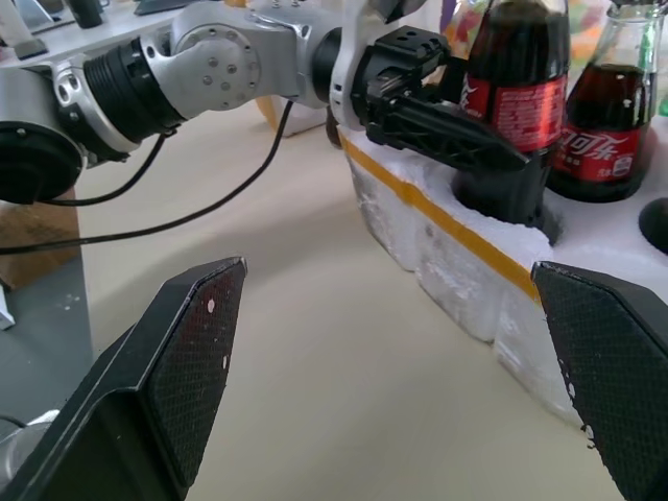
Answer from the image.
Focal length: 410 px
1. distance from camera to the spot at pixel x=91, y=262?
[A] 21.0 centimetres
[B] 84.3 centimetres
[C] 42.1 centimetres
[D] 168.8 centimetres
C
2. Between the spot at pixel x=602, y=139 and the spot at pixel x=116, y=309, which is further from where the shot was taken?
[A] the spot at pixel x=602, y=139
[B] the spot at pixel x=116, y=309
B
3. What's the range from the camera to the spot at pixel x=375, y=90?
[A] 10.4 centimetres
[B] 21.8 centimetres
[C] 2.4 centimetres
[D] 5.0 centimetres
B
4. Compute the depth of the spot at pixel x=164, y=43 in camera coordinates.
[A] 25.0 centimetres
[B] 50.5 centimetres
A
